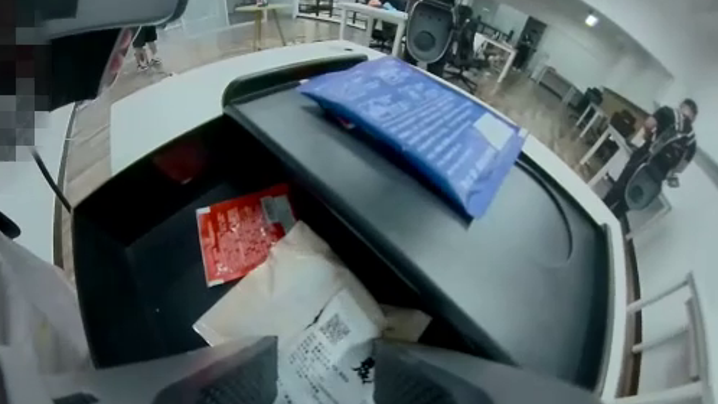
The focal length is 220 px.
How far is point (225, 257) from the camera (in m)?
0.130
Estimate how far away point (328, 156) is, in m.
0.097
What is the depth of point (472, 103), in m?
0.121
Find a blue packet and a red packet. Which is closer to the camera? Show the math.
Blue packet: pixel (451, 137), depth ≈ 9.7 cm
Red packet: pixel (237, 230), depth ≈ 14.0 cm
Compare the depths: 9.7 < 14.0
Answer: blue packet
